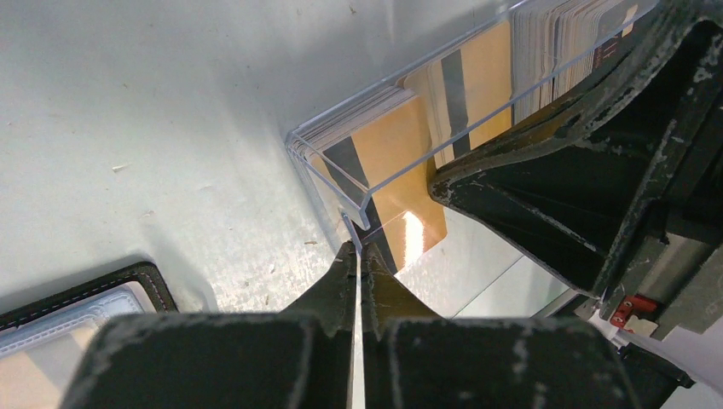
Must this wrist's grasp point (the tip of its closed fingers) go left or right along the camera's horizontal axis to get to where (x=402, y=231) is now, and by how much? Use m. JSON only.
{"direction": "right", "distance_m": 0.021}

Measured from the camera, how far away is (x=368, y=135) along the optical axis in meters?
0.15

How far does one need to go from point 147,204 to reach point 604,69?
0.530 feet

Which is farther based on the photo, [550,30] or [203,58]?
[550,30]

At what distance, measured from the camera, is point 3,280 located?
0.394 feet

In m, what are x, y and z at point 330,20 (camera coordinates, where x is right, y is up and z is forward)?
(-0.013, 0.071, 0.141)

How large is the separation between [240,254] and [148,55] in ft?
0.29

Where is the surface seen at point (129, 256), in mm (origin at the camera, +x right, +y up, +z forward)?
(-90, -20, 139)

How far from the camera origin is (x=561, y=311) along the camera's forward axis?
45.2 centimetres

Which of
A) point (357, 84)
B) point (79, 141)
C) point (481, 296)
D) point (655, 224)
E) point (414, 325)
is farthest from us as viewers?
point (481, 296)

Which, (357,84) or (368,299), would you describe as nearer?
(368,299)

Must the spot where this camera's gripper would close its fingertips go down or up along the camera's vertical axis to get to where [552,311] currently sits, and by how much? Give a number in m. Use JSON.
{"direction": "down", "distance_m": 0.111}

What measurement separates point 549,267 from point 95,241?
0.17 meters

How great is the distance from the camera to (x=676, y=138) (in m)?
0.08

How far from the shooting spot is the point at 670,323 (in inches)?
4.17

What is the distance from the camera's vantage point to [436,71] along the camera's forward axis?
0.563 ft

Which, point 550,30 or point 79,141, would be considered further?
point 550,30

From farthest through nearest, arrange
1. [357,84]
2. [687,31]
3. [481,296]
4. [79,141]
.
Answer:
[481,296]
[357,84]
[79,141]
[687,31]

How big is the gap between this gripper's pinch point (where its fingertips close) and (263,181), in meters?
0.05

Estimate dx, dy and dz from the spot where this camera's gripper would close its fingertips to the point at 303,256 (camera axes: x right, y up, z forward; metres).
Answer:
(-0.030, -0.008, 0.039)

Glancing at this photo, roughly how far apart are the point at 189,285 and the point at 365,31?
0.432 ft

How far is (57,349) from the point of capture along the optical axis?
0.13 meters

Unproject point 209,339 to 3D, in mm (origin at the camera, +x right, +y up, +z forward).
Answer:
(-14, -12, 33)

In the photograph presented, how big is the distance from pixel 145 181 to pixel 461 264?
0.729 ft

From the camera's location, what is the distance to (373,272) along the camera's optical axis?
10.8cm

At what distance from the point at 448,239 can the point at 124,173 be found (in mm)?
194

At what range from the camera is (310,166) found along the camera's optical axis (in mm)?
140
